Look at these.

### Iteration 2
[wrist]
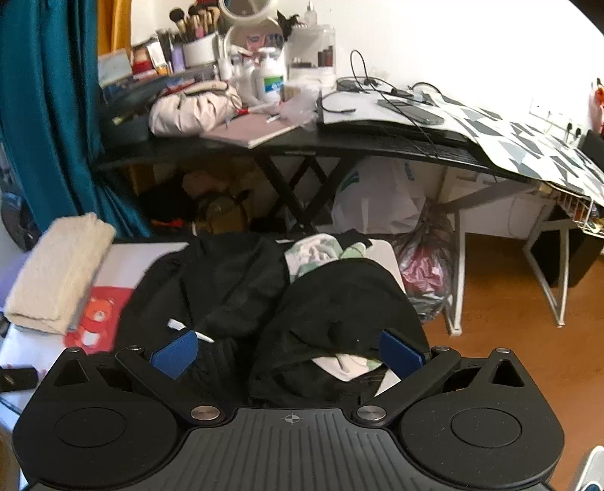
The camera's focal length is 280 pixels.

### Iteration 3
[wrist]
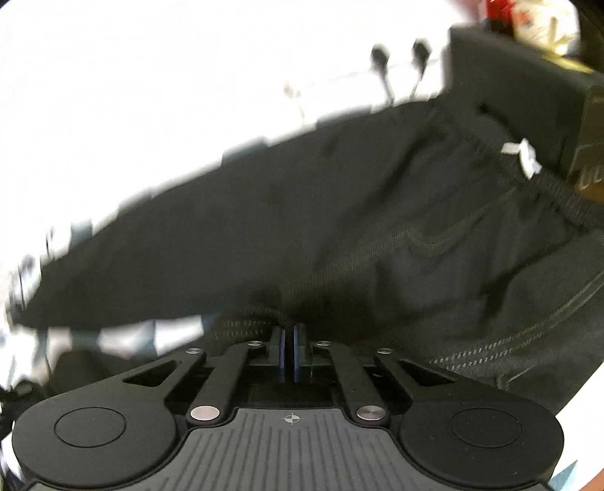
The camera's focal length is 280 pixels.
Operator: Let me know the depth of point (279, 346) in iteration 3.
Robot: 0.101 metres
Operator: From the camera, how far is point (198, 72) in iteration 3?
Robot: 0.392 metres
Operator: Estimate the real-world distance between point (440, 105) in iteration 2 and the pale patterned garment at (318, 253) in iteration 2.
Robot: 0.799 metres
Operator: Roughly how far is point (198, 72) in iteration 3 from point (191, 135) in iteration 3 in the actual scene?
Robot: 0.123 metres
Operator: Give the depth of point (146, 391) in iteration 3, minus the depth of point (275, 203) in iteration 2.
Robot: -1.221 metres
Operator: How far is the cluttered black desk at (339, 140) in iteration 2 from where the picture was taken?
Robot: 0.553 metres
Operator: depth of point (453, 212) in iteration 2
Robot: 1.063 metres
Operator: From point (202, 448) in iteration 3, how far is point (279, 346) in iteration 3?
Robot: 0.060 metres
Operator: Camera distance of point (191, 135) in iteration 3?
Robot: 0.468 metres
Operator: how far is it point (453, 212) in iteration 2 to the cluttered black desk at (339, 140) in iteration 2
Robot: 0.796 metres
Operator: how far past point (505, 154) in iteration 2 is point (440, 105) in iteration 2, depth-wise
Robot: 0.269 metres
